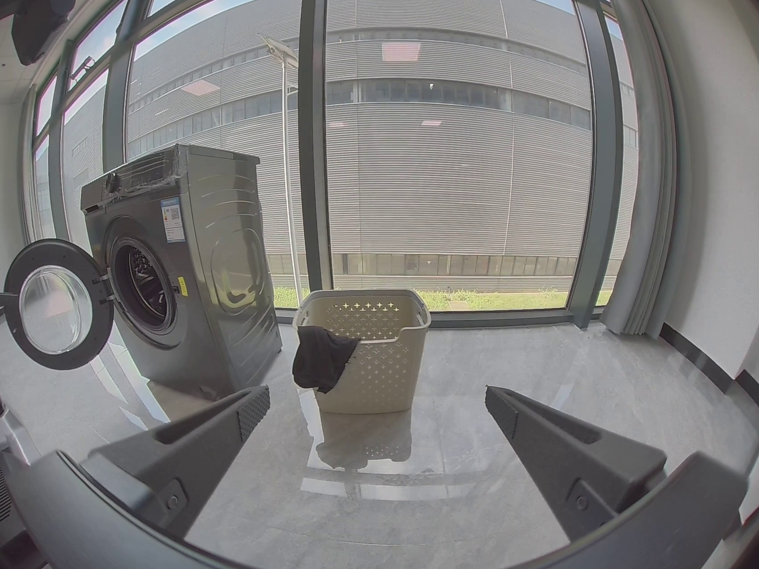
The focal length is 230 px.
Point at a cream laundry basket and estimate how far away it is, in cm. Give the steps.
Pixel: (390, 321)
Edge pixels: (361, 290), (361, 413)
Size in pixels = 413 - 290 = 123 px
Real size ~ 41.9 cm
Distance from the camera = focal length * real size / size in pixels = 230 * 41.9 / 123 = 78.3 cm
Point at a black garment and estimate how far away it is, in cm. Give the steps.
Pixel: (322, 356)
Edge pixels: (296, 352), (344, 367)
Size in pixels = sqrt((344 - 296)**2 + (367 - 352)**2) = 50 px
Real size ~ 12.7 cm
Distance from the camera = focal length * real size / size in pixels = 230 * 12.7 / 50 = 58.4 cm
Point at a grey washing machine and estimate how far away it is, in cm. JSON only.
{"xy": [175, 225], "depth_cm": 46.1}
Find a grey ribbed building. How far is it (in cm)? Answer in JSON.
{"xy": [458, 99], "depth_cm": 84.4}
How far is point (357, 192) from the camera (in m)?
1.02
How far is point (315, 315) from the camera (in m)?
0.80
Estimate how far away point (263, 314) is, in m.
0.86
